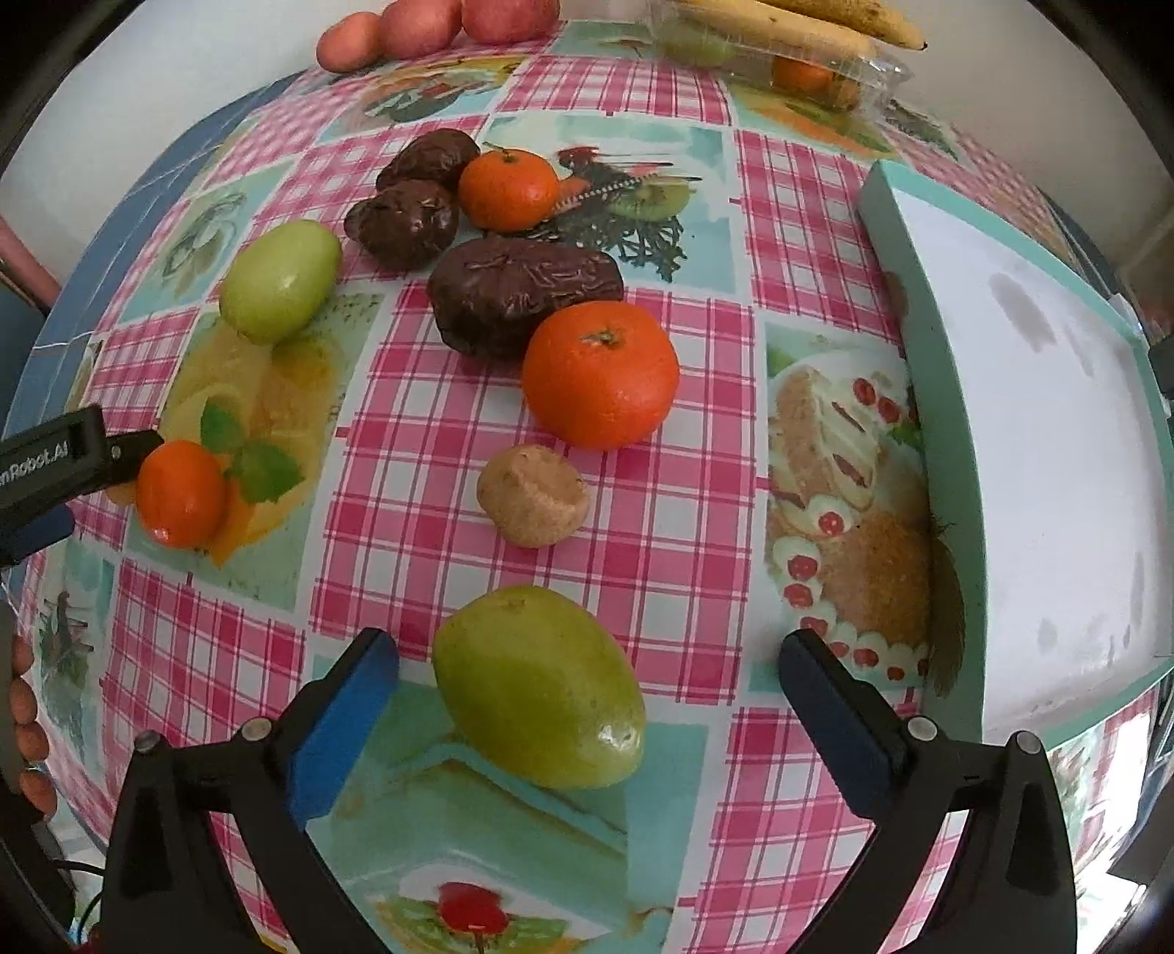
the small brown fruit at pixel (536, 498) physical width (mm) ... 23
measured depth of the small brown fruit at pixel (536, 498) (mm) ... 97
